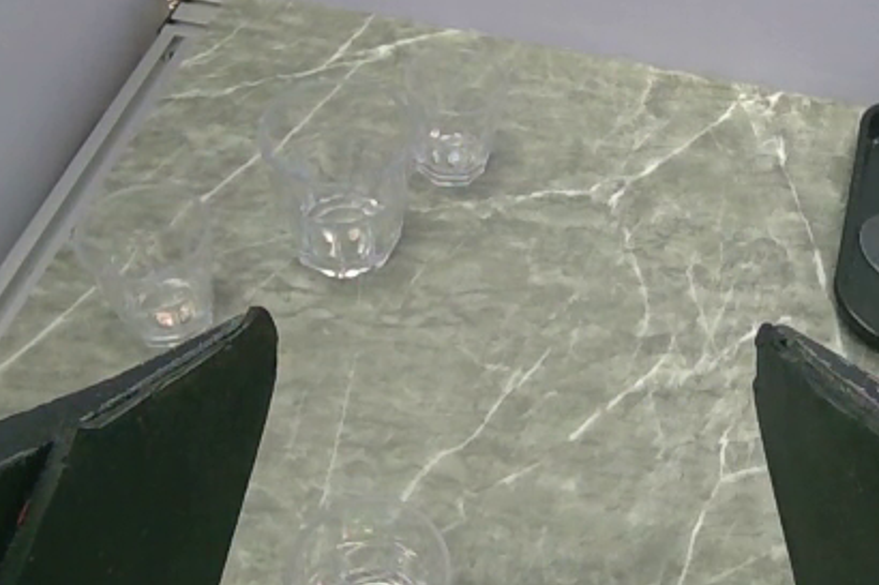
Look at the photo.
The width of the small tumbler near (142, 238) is 6.9 centimeters.
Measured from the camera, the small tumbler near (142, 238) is 48.9 centimeters away.
